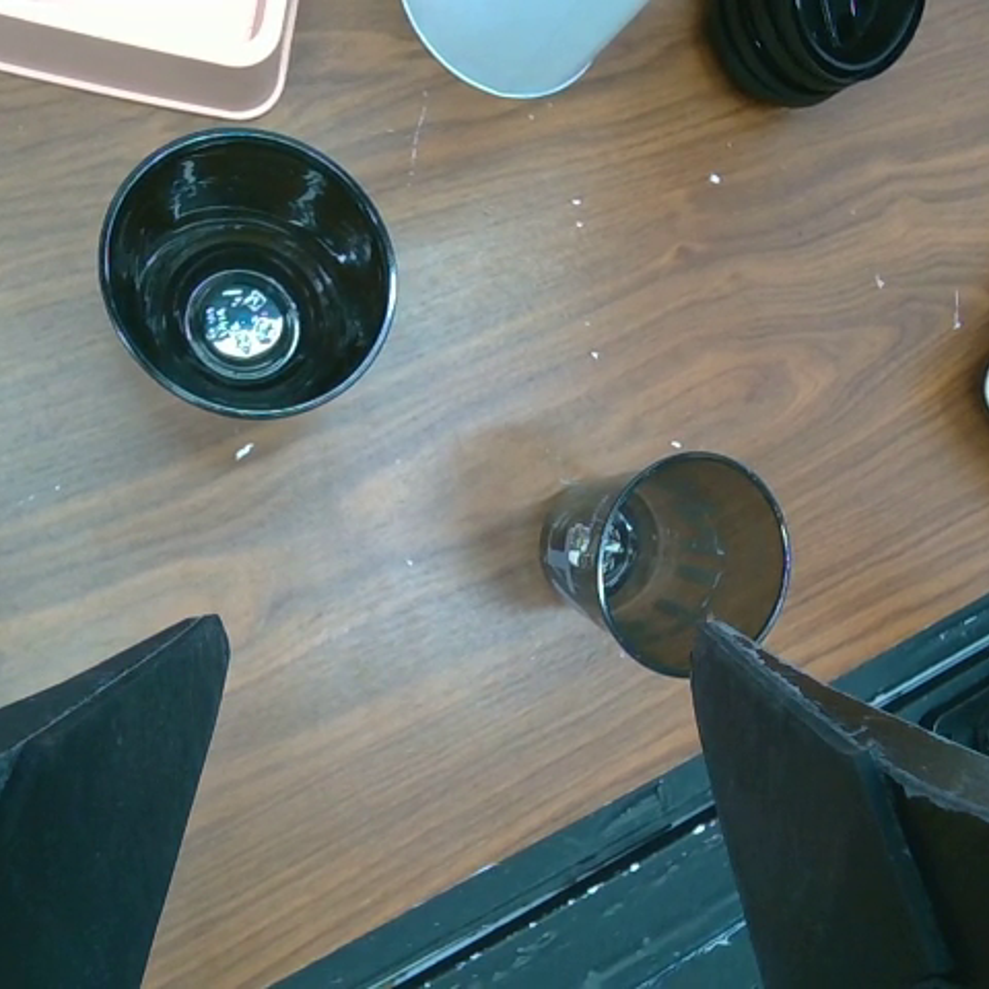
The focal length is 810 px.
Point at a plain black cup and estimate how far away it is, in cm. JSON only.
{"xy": [246, 248], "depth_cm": 31.3}
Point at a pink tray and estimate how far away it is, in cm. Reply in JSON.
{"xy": [200, 56], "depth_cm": 29.7}
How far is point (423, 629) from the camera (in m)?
0.374
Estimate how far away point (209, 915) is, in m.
0.346
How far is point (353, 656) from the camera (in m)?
0.363
